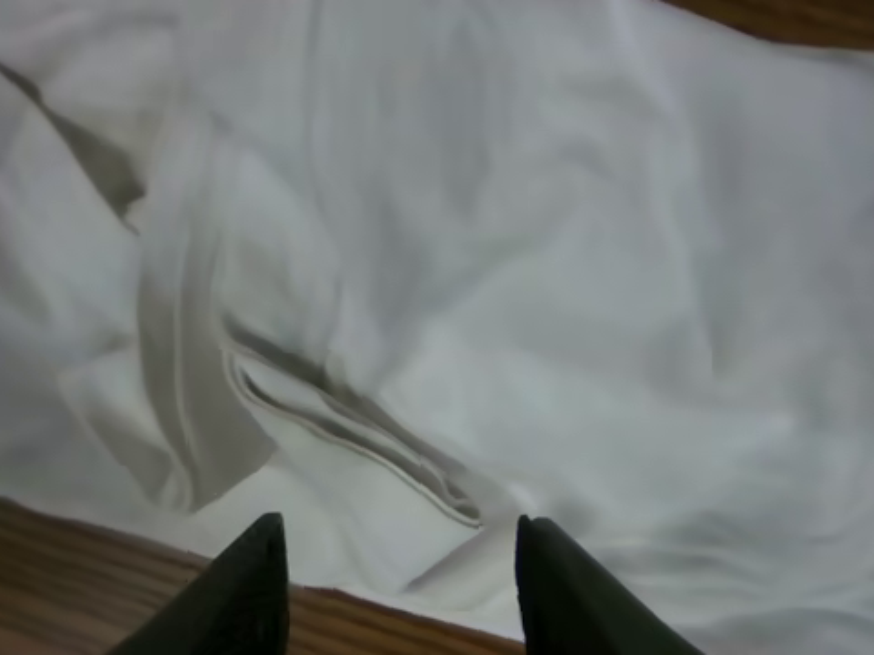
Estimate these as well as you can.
Input: Left of the end effector or right of it, where's the white cloth near 609,228?
Output: Right
Input: How far should I advance the hand so its fingertips are level with the white cloth near 609,228, in centimeters?
Output: 6.7 centimeters
Input: Per the end effector's camera, does it need to go up or down to point at the white cloth near 609,228?
Output: Up
